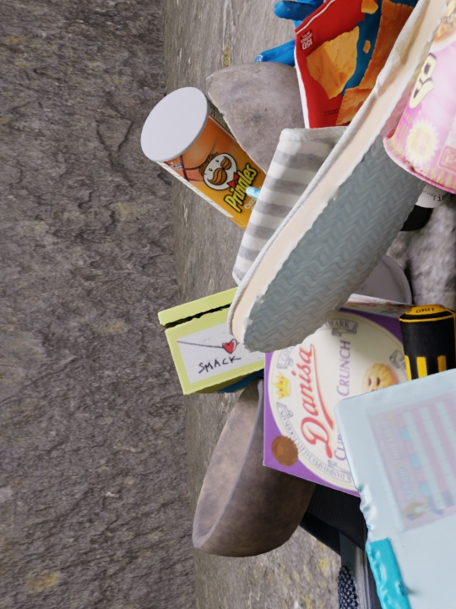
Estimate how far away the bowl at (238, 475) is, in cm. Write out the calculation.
Opposite edges: (261, 381), (197, 549)
Real size ≈ 16.4 cm
Size in the image = √((261 − 197)² + (549 − 381)²) = 180 px
Focal length ≈ 770 px
Distance from the camera = focal length × real size / size in the image = 770 × 16.4 / 180 = 70.2 cm
